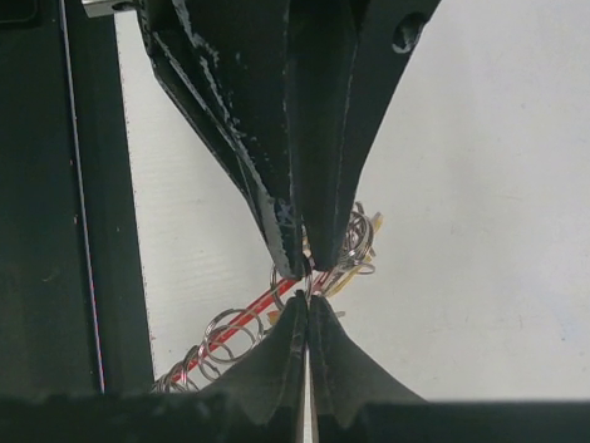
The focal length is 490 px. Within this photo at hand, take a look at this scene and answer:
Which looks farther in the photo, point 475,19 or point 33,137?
point 475,19

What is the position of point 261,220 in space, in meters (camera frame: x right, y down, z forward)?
(-0.010, 0.000, 0.145)

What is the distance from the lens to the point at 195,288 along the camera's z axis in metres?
0.334

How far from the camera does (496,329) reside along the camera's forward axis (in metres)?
0.355

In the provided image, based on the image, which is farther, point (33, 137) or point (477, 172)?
point (477, 172)

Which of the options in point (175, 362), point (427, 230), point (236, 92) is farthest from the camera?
point (427, 230)

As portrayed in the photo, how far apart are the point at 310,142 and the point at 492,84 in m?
0.319

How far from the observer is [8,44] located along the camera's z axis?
13.49 inches

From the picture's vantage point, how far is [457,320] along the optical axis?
352mm

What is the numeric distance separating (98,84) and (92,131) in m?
0.034

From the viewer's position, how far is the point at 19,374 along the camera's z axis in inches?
12.11

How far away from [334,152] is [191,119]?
0.172 feet

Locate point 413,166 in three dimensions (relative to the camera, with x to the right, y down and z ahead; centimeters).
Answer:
(8.9, -4.1, 36.8)

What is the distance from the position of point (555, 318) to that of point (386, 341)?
13.6 cm

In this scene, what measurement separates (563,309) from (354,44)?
1.123ft

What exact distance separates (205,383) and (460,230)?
214 millimetres

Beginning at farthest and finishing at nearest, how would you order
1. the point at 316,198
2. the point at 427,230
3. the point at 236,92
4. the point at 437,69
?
the point at 437,69
the point at 427,230
the point at 316,198
the point at 236,92

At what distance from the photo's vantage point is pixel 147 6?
121 mm

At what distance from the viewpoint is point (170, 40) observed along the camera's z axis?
0.128 meters

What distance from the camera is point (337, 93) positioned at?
0.364 ft

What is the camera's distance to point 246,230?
0.345 metres

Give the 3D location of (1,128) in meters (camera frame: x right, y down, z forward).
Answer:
(-0.194, -0.061, 0.333)

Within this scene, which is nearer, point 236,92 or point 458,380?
point 236,92
